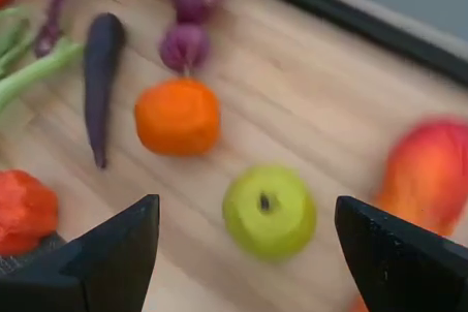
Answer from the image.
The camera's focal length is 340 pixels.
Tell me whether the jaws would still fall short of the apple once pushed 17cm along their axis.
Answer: Nope
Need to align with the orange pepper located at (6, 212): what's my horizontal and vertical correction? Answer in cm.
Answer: The move is 18.9cm left and 9.0cm down.
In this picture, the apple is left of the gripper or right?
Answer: My answer: right.
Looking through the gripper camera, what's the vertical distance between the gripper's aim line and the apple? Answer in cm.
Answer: Around 6.8cm down, I think.
